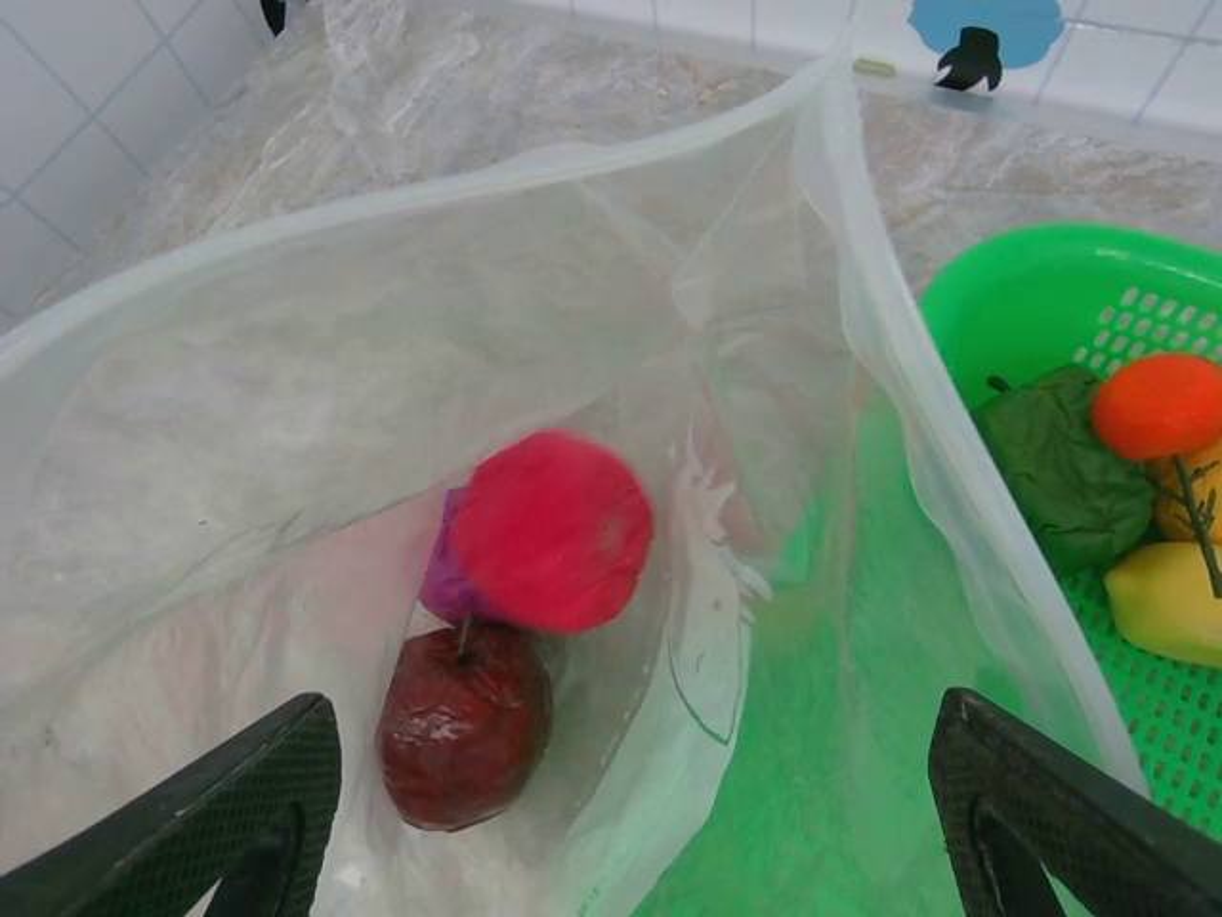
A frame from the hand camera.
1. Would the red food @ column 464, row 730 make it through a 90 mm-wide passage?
Yes
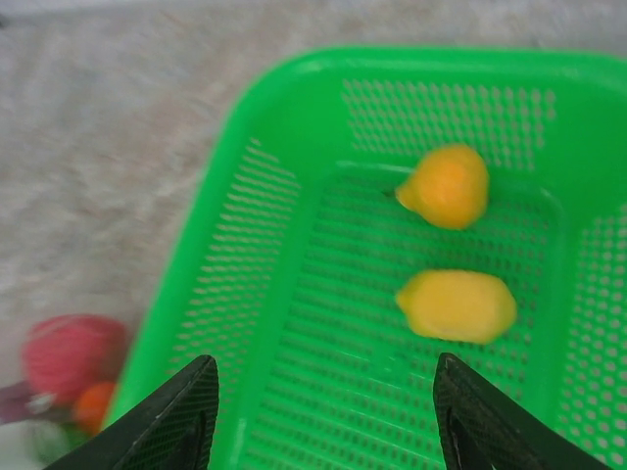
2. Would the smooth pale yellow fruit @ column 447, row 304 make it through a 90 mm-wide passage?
Yes
